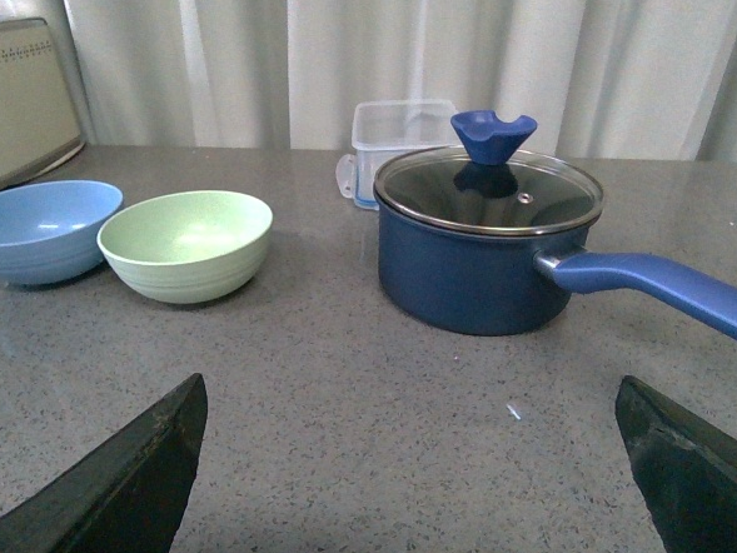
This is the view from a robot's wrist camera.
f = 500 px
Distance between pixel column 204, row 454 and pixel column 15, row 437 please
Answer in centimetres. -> 11.2 cm.
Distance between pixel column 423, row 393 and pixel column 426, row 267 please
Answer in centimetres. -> 8.6 cm.
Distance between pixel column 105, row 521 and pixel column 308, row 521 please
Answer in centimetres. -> 18.9 cm.
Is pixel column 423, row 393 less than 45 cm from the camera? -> Yes.
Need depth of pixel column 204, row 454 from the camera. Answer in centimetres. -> 26.8 cm.
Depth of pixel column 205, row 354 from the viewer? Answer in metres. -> 0.339 m.
